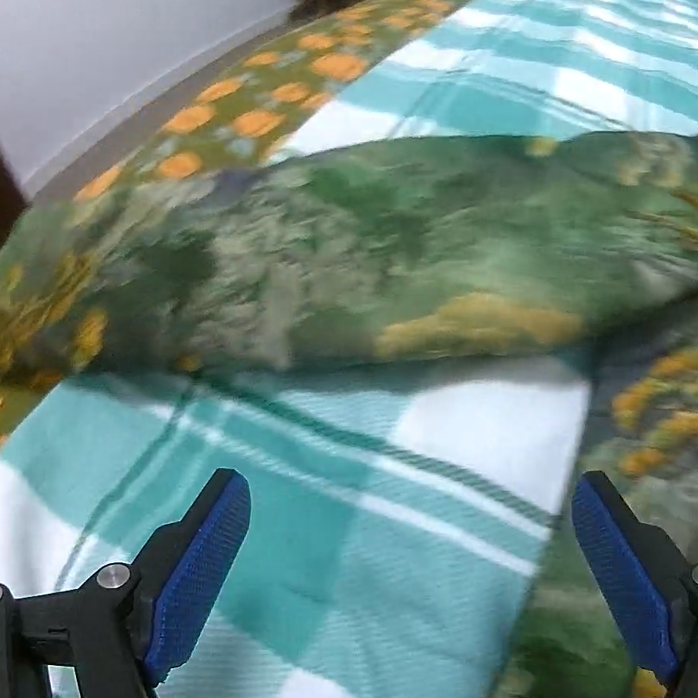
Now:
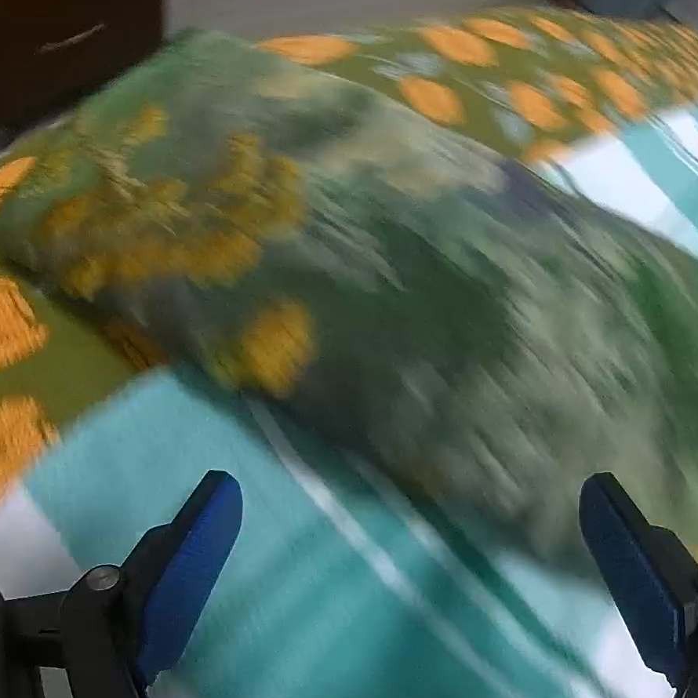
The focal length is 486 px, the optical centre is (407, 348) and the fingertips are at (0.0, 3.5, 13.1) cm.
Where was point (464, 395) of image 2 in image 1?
[194, 310]
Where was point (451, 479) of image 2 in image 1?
[202, 353]
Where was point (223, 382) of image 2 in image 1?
[79, 366]
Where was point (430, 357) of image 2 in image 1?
[168, 295]
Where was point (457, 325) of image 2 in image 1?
[181, 272]
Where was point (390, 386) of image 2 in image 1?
[151, 319]
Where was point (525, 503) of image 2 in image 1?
[248, 341]
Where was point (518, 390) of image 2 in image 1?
[220, 291]
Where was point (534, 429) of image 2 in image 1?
[246, 299]
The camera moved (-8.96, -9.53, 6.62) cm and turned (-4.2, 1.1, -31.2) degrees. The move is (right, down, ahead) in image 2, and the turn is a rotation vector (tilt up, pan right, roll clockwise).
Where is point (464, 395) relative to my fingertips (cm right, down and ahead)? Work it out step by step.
Same point in image 1: (194, 310)
Lens distortion: too large to triangulate
Depth by eye ≈ 13.8 cm
Right of the camera = (x - centre x) · depth / focal length = (464 - 407) · 13.8 / 486 = 1.6 cm
Down from the camera = (y - centre y) · depth / focal length = (395 - 348) · 13.8 / 486 = 1.3 cm
Offset = (right, down, depth) - fingertips = (1.6, 1.3, 13.8) - (0.0, 3.5, 13.1) = (1.6, -2.2, 0.7) cm
Between the fingers? no
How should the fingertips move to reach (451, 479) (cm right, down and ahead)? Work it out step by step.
Same point in image 1: (202, 353)
Lens distortion: small
Corrected for the turn = (202, 353) rotated by (4.2, -1.1, 31.2) degrees = (226, 207)
Parallax in y = 207 - 479 = -272 px
Pixels from centre = 207 - 348 = -141 px
Depth = (focal length · move down - pixels from centre · move ahead) / parallax = (486 · (-9.53) - (-141) · 6.62) / (-272) = (-4631.58 - (-933.42)) / (-272) = -3698.16 / (-272) = 13.6 cm
Right of the camera ≈ 1.3 cm
Down from the camera ≈ 3.8 cm
Offset = (right, down, depth) - fingertips = (1.3, 3.8, 13.6) - (0.0, 3.5, 13.1) = (1.3, 0.3, 0.5) cm
Between the fingers? yes
